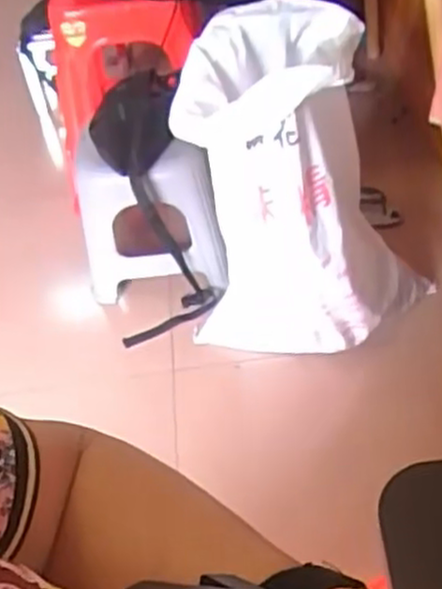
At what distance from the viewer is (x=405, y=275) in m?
1.474

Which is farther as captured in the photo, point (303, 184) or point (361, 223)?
point (361, 223)

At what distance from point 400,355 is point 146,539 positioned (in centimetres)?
122.2

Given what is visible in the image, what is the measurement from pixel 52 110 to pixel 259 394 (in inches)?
53.23

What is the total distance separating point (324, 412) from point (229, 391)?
0.693 feet

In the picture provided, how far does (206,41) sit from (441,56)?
51.1 centimetres

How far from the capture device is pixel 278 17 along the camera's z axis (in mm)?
1174

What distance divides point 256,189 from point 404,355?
20.45 inches

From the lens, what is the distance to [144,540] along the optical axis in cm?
29.9

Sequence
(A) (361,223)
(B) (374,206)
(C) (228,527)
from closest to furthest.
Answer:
1. (C) (228,527)
2. (A) (361,223)
3. (B) (374,206)

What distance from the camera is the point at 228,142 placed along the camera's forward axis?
1131mm

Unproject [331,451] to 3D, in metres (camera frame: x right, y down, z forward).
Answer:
(0.250, 0.356, 1.617)

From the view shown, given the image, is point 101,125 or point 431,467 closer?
point 431,467

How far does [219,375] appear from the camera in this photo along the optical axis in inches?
59.46

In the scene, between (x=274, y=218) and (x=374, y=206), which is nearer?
(x=274, y=218)

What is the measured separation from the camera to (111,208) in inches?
57.53

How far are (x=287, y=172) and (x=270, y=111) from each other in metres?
0.095

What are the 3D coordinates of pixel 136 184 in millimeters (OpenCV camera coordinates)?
(-158, -206, 1408)

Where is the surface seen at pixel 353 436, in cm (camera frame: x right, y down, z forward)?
(29.5, 31.7, 158.5)

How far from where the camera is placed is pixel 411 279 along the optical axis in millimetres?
1476

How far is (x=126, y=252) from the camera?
5.014 ft

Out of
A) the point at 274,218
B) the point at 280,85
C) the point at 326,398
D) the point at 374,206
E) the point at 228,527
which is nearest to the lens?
the point at 228,527

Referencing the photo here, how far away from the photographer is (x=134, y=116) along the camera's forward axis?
56.58 inches
